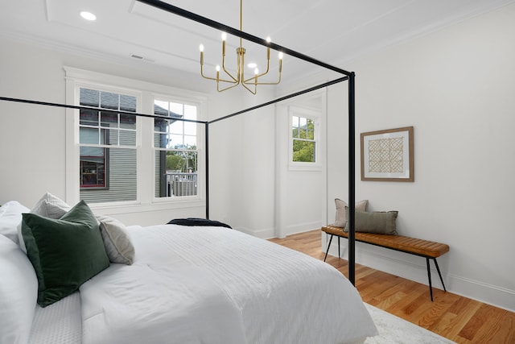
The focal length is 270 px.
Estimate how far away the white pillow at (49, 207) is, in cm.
150.0
